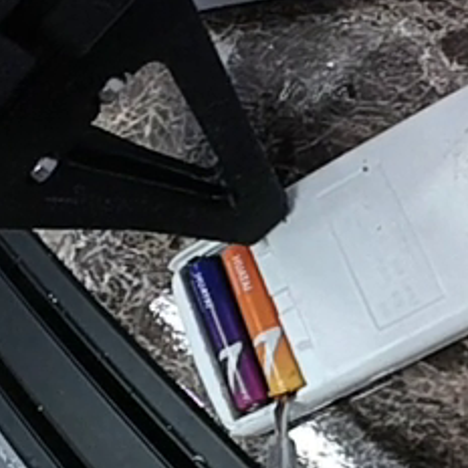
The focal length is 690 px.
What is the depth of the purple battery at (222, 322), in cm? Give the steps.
Actual span ≈ 4.3 cm
Opposite edges: (199, 258), (254, 408)
Span in pixels = √((254 - 199)² + (408 - 258)²) = 160 px
Depth = focal length · actual span / span in pixels = 690 · 4.3 / 160 = 18.5 cm
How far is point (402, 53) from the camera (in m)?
0.18
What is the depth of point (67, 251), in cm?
22.0
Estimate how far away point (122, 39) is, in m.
0.11
